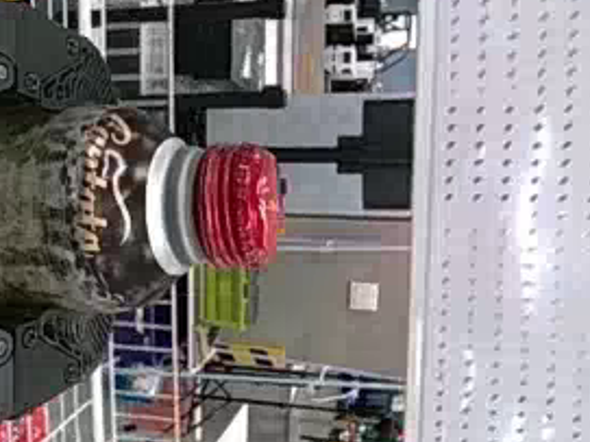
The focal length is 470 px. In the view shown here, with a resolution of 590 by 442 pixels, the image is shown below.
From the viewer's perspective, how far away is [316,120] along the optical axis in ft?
7.064

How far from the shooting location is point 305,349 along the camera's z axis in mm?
2181

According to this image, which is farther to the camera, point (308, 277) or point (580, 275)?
point (308, 277)

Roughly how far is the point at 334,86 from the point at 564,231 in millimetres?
8229

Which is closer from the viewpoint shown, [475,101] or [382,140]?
[475,101]

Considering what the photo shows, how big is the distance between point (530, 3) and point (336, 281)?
177.9cm

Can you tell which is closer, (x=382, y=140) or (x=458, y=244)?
(x=458, y=244)

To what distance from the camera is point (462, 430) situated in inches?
18.34

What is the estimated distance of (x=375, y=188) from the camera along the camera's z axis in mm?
1409

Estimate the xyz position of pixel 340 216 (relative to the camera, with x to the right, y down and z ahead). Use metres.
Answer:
(0.201, -0.020, 2.100)

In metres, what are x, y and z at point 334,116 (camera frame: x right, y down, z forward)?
(0.177, -0.476, 2.139)

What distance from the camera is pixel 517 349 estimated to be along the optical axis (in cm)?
45.0

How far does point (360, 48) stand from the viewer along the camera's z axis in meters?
8.142

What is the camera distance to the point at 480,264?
1.462 ft

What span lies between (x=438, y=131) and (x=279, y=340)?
1.892 metres

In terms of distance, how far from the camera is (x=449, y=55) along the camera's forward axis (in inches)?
16.77

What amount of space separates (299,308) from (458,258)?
1.767m

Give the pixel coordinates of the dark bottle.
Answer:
[31, 205]
